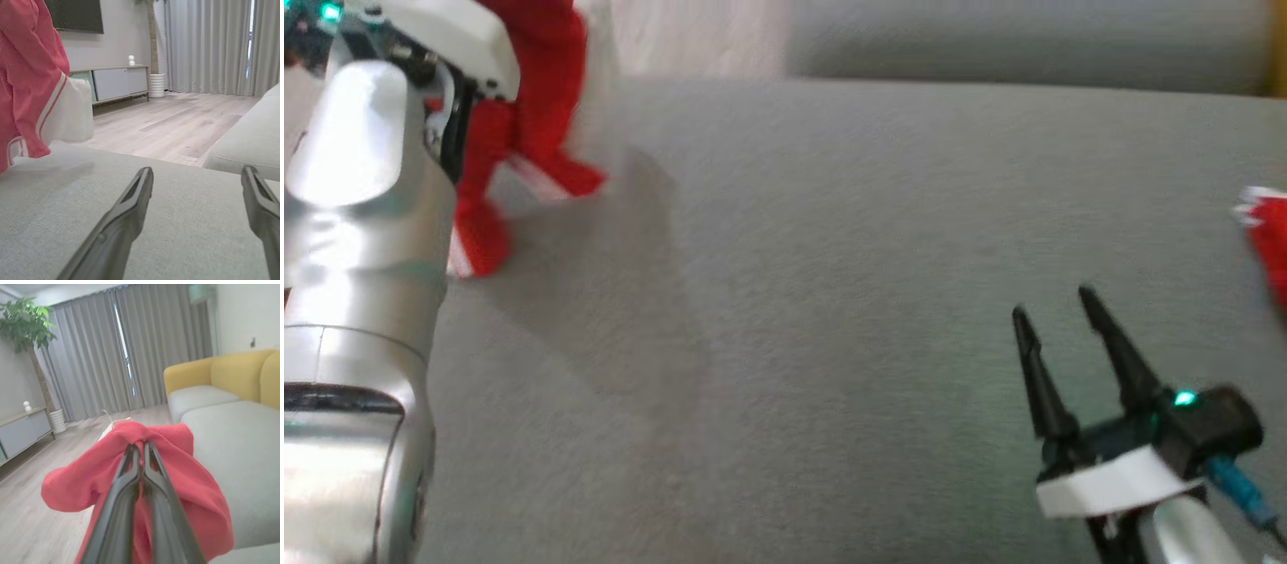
please estimate depth for the garment at <16, 89>
Answer in a sentence.
From the viewpoint of this photo, the garment at <16, 89> is 16.0 in away.
Please tell me the depth of the grey cushion at <176, 253> as seen from the camera. Answer in a sentence.
The grey cushion at <176, 253> appears at a camera distance of 8.8 in.
Give me the range from the camera to the TV cabinet at <118, 81>. Answer in a sentence.
The camera sees the TV cabinet at <118, 81> at a depth of 108.2 in.
what is distance of the spot at pixel <189, 194> to the camera
Answer in a sentence.
The spot at pixel <189, 194> is at a depth of 12.9 in.
Estimate the distance from the camera to the spot at pixel <136, 36>. Answer in a sentence.
The camera sees the spot at pixel <136, 36> at a depth of 134.6 in.
